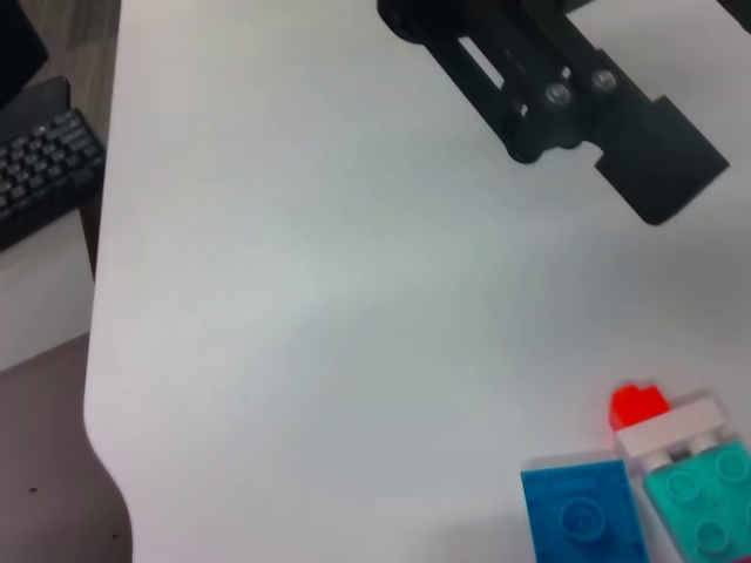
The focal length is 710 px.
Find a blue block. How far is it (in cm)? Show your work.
Location: (580, 504)
Endpoints: (530, 523), (635, 511)
Size in pixels = sqrt((635 - 530)^2 + (523 - 511)^2) = 106 px
Actual size ≈ 3.1 cm
Depth = focal length * actual size / size in pixels = 710 * 3.1 / 106 = 20.8 cm
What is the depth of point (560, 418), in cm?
24.5
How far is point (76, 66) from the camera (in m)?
1.807
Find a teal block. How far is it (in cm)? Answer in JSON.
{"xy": [699, 495], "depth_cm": 21.1}
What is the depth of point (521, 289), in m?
0.277
